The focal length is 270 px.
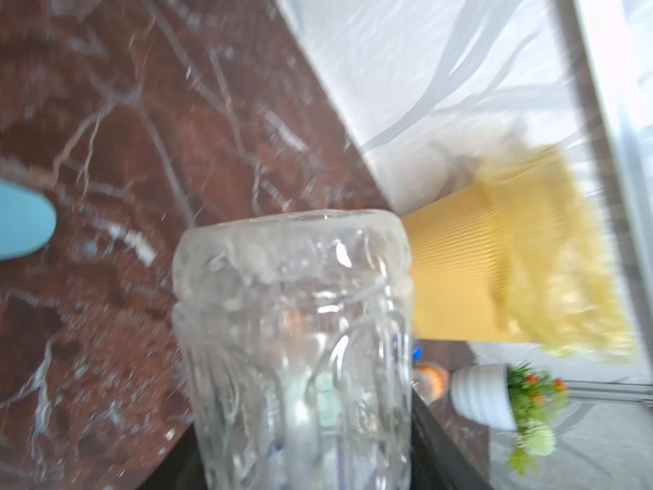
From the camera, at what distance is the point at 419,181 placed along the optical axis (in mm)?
640

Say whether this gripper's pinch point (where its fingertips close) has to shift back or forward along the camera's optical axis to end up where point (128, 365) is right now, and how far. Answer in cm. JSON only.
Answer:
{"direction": "forward", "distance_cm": 12.7}

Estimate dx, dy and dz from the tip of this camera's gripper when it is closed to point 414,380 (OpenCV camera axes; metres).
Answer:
(0.146, 0.155, 0.357)

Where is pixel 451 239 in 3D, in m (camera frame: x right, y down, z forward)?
(0.188, -0.008, 0.421)

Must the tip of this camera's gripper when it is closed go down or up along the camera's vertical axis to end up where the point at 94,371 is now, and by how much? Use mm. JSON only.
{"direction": "down", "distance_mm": 41}

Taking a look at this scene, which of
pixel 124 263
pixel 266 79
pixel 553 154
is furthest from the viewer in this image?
pixel 266 79

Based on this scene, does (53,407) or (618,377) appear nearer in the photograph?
(53,407)

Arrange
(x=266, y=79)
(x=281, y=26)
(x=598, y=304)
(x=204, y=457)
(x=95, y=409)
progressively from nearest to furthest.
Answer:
1. (x=204, y=457)
2. (x=95, y=409)
3. (x=598, y=304)
4. (x=266, y=79)
5. (x=281, y=26)

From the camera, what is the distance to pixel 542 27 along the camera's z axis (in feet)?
1.408

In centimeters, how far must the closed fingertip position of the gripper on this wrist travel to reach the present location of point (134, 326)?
21.2

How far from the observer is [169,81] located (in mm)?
309

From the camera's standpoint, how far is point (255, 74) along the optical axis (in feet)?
1.370

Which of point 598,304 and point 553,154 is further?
point 553,154

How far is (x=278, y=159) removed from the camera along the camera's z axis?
408mm

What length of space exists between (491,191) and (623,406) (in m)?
0.730

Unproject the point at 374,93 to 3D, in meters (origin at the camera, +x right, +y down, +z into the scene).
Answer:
(0.099, -0.292, 0.571)

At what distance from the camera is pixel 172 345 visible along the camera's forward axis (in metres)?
0.248

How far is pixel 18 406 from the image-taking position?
17.4cm

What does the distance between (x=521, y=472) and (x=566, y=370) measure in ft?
1.112

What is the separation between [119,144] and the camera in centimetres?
25.6

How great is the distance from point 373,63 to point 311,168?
10.09 inches

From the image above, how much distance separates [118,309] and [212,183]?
0.510ft

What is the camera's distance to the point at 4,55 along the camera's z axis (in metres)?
0.210

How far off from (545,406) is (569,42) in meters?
0.596

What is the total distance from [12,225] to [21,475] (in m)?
0.152

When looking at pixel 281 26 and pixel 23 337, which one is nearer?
pixel 23 337

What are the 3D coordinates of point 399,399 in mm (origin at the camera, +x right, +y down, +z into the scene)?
(19, 37, 72)
